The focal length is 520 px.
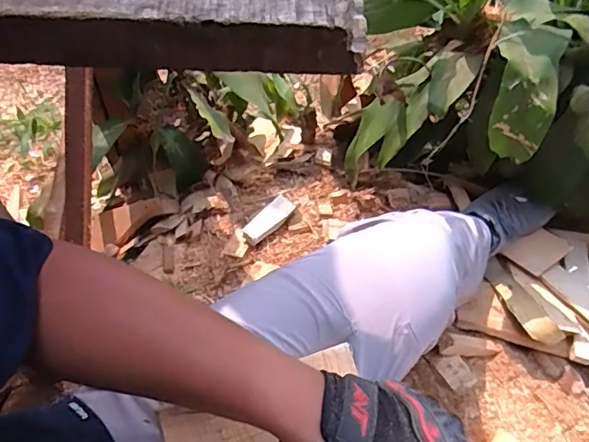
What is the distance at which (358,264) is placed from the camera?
52.2 centimetres

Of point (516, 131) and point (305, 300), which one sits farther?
point (516, 131)

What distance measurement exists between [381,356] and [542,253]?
613 millimetres

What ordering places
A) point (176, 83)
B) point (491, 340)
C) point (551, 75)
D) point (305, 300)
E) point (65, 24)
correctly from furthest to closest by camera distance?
point (176, 83) → point (491, 340) → point (551, 75) → point (305, 300) → point (65, 24)

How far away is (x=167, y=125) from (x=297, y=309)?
653 millimetres

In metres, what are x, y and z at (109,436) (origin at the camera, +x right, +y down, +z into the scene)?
(-0.154, 0.179, 0.424)

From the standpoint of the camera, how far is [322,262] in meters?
0.521

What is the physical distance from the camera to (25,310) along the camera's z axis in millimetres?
324

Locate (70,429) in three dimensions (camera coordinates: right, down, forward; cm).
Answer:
(-18.3, 17.1, 41.6)

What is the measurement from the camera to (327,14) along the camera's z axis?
0.720 feet

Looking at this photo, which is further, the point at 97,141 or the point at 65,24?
the point at 97,141

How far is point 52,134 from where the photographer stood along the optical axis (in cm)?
158.9

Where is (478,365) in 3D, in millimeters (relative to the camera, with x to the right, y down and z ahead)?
(304, 239, 875)

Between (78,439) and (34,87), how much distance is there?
183.7cm

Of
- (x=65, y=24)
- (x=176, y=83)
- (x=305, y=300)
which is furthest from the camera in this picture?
(x=176, y=83)

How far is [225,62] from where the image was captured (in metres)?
0.229

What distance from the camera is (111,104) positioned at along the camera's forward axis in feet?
3.241

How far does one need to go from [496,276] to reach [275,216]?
0.421m

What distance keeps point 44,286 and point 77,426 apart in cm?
16.0

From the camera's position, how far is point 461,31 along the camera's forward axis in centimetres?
86.5

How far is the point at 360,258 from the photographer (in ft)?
1.730

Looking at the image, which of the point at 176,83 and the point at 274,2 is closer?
the point at 274,2

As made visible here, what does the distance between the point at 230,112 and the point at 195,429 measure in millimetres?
784
